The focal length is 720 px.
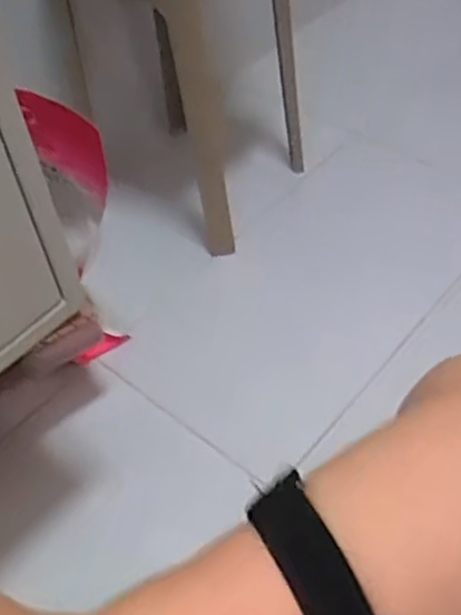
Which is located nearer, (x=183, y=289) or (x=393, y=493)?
(x=393, y=493)

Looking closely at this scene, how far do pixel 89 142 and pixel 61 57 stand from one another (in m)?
0.35

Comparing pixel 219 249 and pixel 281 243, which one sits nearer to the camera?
pixel 219 249

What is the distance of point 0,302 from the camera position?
54.7cm

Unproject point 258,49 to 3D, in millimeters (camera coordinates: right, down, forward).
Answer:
(39, -360, 998)

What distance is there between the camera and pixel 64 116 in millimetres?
687

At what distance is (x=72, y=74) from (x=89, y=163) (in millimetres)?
339

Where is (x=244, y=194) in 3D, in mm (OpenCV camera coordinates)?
(25, -204, 1298)

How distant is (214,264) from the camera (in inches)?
40.92

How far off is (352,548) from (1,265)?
14.70 inches

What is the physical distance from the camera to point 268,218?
53.12 inches

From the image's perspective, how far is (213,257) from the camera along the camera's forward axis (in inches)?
40.82

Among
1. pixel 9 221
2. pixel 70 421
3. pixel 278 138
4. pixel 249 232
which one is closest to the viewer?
pixel 9 221

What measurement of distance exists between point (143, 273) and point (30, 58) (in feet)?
1.09

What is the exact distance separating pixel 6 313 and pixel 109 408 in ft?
1.17

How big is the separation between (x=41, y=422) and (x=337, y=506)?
67.4 cm

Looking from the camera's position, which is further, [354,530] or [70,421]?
[70,421]

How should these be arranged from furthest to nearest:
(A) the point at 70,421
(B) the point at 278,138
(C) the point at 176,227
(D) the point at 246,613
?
(B) the point at 278,138
(C) the point at 176,227
(A) the point at 70,421
(D) the point at 246,613

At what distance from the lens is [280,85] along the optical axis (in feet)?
3.51

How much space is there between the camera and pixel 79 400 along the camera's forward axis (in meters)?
0.88

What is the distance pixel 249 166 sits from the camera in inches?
48.11

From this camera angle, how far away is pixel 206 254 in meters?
1.03

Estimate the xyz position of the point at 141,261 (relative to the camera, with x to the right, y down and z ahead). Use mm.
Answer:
(-123, -64, 1002)
